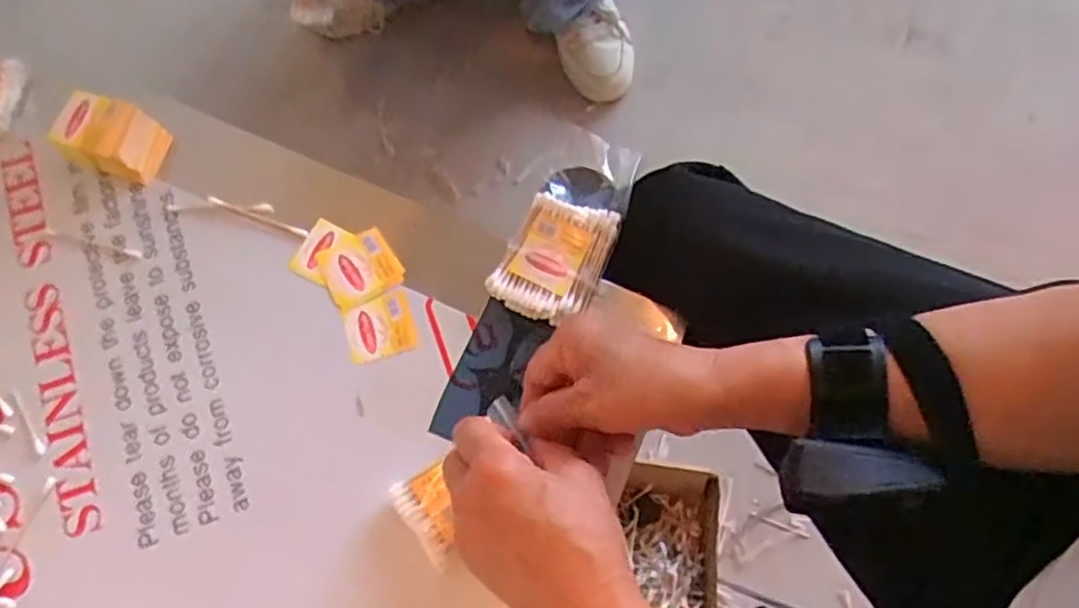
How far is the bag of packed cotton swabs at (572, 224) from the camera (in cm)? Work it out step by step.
Opposite edges: (590, 131), (527, 318)
Real size ≈ 13.0 cm
Size in the image = √((590 - 527)² + (318 - 131)²) = 197 px
Focal length ≈ 720 px
Depth = focal length × real size / size in the image = 720 × 13.0 / 197 = 47.5 cm
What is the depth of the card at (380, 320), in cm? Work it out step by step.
Opposite edges: (345, 335), (413, 316)
Real size ≈ 4.5 cm
Size in the image = √((413 - 345)² + (335 - 316)²) = 71 px
Depth = focal length × real size / size in the image = 720 × 4.5 / 71 = 45.6 cm
